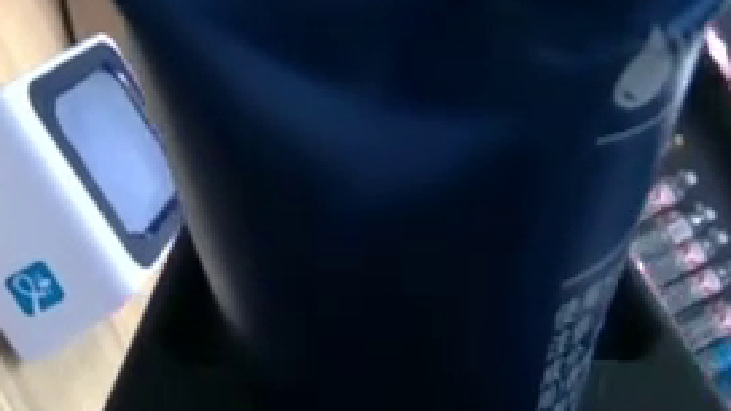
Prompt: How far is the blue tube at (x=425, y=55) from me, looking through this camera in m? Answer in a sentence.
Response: I'd say 0.049 meters.

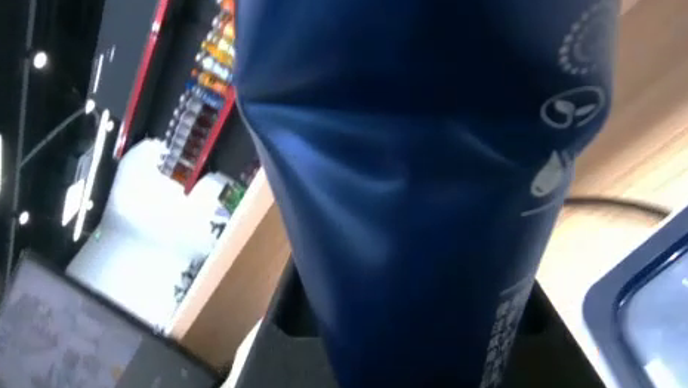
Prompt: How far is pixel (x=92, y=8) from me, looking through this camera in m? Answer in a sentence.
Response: I'd say 4.369 meters.

